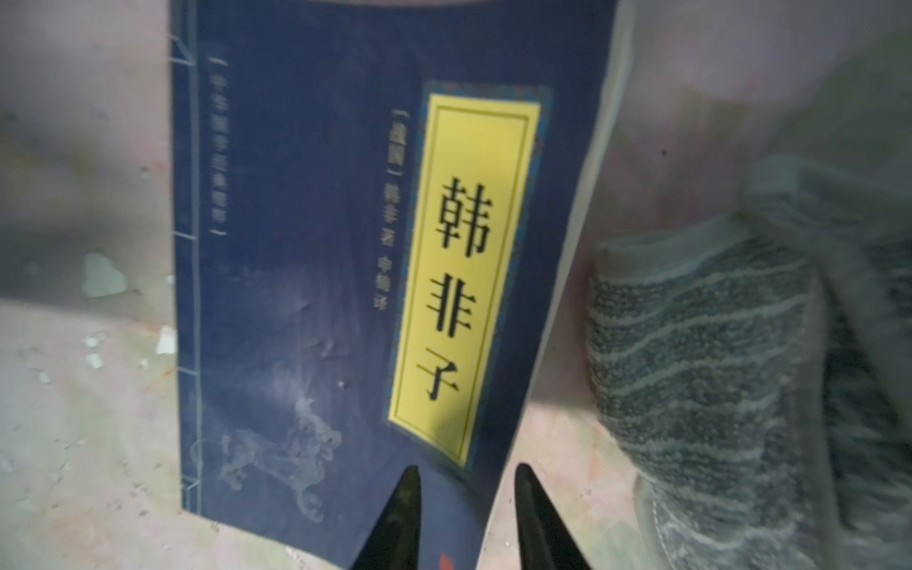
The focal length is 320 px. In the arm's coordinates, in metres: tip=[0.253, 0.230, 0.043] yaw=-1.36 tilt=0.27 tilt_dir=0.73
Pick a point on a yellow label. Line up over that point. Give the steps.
Yellow label: pixel (469, 272)
Where the gripper would land: (476, 433)
Error right in the picture ~ -0.004 m
Error up in the picture ~ 0.054 m
Picture right, in the arm's axes = (cos(yaw), sin(yaw)) = (cos(-1.36), sin(-1.36)) = (0.209, -0.978)
Picture up, in the arm's axes = (-sin(yaw), cos(yaw)) = (0.978, 0.209)
Move = error right * picture right + error up * picture up = -0.004 * (0.209, -0.978) + 0.054 * (0.978, 0.209) = (0.052, 0.015) m
Target = tip + move = (0.253, 0.230) + (0.052, 0.015) = (0.305, 0.245) m
Distance to move = sqrt(0.052**2 + 0.015**2) = 0.054 m
Already lined up (within 0.02 m)? 0.054 >= 0.02, so no
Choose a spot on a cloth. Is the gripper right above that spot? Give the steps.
Cloth: pixel (715, 370)
Where the gripper would land: (476, 433)
Error right in the picture ~ 0.069 m
Error up in the picture ~ 0.028 m
Picture right, in the arm's axes = (cos(yaw), sin(yaw)) = (cos(-1.36), sin(-1.36)) = (0.209, -0.978)
Picture up, in the arm's axes = (-sin(yaw), cos(yaw)) = (0.978, 0.209)
Move = error right * picture right + error up * picture up = 0.069 * (0.209, -0.978) + 0.028 * (0.978, 0.209) = (0.042, -0.062) m
Target = tip + move = (0.253, 0.230) + (0.042, -0.062) = (0.295, 0.168) m
Distance to move = sqrt(0.042**2 + (-0.062)**2) = 0.075 m
Lined up (within 0.02 m)? 0.075 >= 0.02, so no
